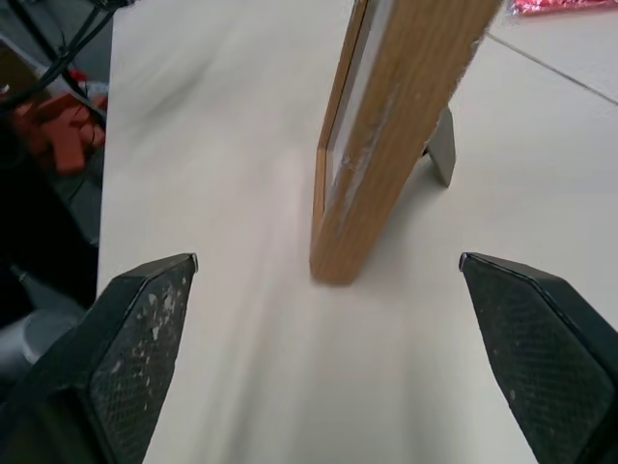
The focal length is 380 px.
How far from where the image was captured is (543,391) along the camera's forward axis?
69mm

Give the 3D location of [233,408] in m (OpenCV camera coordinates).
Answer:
(-0.032, 0.079, 0.170)

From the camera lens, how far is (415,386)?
0.16 metres

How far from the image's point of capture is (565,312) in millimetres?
66

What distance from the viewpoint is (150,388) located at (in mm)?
73

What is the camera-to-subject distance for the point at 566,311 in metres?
0.07

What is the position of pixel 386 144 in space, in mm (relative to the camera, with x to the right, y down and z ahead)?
(29, -31, 135)

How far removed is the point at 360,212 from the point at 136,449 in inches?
4.53

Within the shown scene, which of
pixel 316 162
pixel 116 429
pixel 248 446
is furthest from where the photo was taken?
pixel 316 162

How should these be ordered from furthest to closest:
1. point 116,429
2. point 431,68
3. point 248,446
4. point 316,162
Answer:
point 316,162
point 248,446
point 431,68
point 116,429

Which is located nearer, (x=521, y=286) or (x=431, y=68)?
(x=521, y=286)

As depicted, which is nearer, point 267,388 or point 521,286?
point 521,286

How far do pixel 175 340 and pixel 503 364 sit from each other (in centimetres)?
7.4

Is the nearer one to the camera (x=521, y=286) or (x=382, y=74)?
(x=521, y=286)

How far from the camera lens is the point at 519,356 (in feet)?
0.25

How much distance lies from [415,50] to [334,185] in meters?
0.06

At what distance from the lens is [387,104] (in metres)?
0.12

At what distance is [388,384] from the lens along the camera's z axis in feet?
0.53

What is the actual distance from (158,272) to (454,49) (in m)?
0.10

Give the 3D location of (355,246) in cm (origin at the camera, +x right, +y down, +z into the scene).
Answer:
(2.3, 0.6, 17.0)

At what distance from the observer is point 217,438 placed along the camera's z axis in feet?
0.54

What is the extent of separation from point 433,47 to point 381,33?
16 mm
